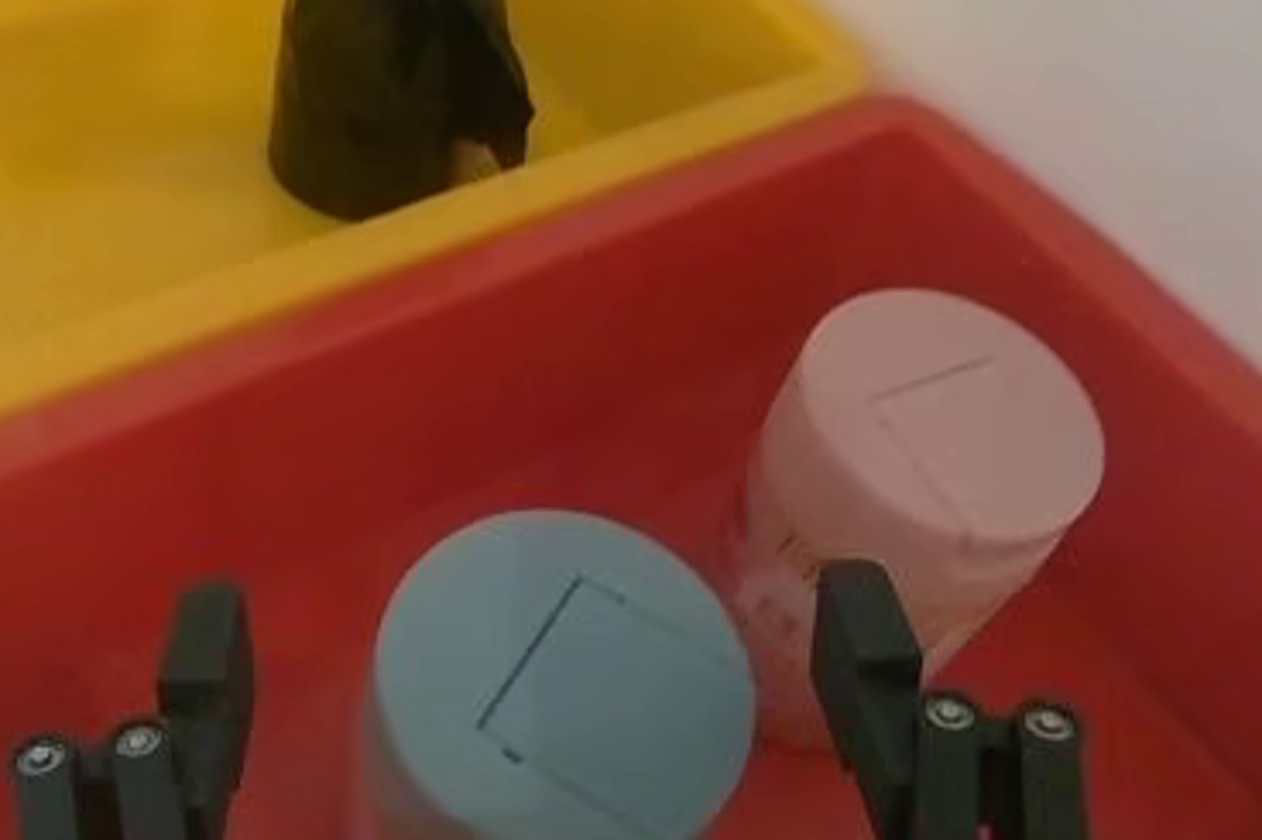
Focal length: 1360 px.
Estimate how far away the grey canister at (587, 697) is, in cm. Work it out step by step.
Real size ~ 4.8 cm
Endpoints: (372, 697), (752, 697)
Apparent size = 752 - 372 = 380 px
Distance from the camera = focal length * real size / apparent size = 1360 * 4.8 / 380 = 17.2 cm
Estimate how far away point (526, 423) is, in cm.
27.1
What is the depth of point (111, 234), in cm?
31.9
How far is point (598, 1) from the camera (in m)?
0.340
